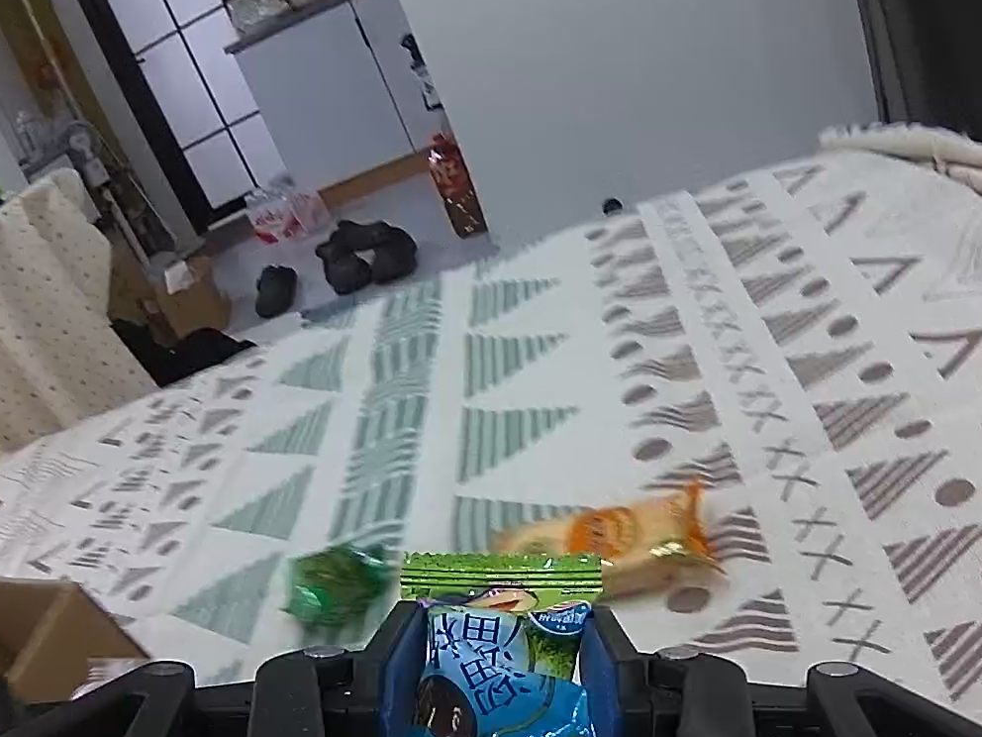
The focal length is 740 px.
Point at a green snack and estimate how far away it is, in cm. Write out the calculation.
Position in the image: (337, 582)
Endpoints: (337, 546), (337, 625)
Size in pixels = 625 - 546 = 79 px
Real size ≈ 3.8 cm
Depth = focal length × real size / size in pixels = 740 × 3.8 / 79 = 35.6 cm
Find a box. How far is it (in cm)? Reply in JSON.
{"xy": [40, 636], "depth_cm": 25.2}
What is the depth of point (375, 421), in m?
0.49
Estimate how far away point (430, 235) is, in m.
2.05
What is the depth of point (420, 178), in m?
2.53
